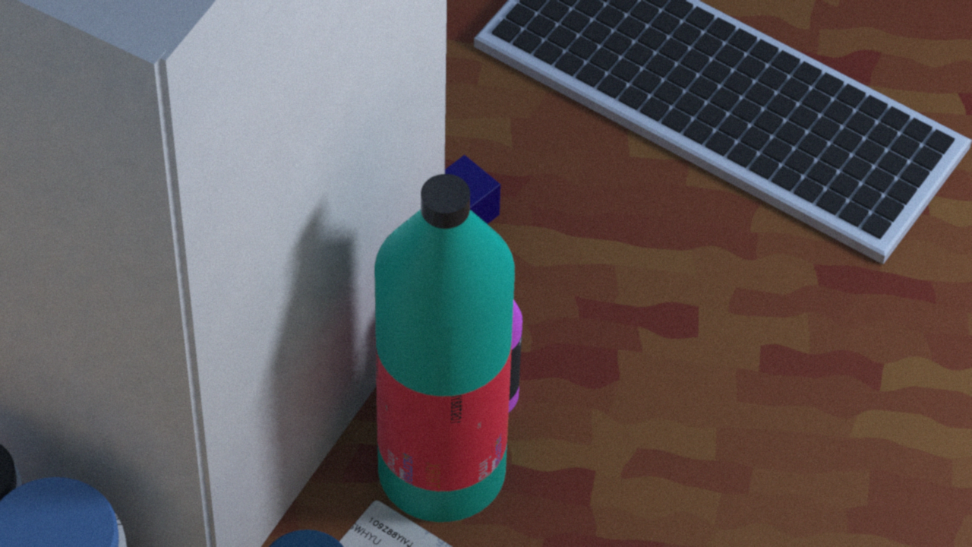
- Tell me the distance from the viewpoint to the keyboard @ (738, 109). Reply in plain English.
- The keyboard @ (738, 109) appears at a camera distance of 7.4 ft.
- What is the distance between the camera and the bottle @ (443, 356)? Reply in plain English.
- The bottle @ (443, 356) sits 6.2 ft from the camera.
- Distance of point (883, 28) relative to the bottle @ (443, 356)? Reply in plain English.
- The Euclidean distance from the bottle @ (443, 356) to point (883, 28) measures 1.9 ft.
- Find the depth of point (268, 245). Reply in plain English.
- The estimated depth of point (268, 245) from the camera is 5.9 ft.
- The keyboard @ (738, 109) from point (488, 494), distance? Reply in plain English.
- Measured in 3D, the distance from the keyboard @ (738, 109) to point (488, 494) is 1.3 ft.
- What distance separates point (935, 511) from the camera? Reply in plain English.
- Along the camera's viewing axis, point (935, 511) is 6.8 ft out.
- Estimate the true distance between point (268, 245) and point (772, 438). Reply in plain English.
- The Euclidean distance from point (268, 245) to point (772, 438) measures 1.5 ft.
